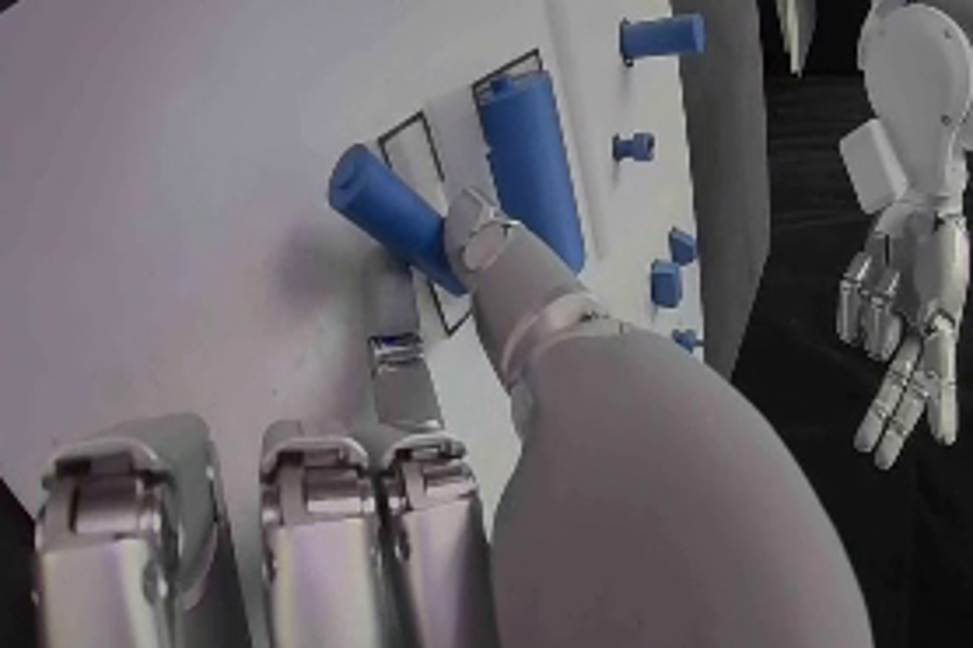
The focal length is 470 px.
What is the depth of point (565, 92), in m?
0.199
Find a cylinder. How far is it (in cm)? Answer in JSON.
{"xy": [519, 148], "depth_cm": 14.5}
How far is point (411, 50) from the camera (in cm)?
13.7
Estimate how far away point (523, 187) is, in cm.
15.1
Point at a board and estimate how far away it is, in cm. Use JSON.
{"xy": [141, 162], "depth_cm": 8.4}
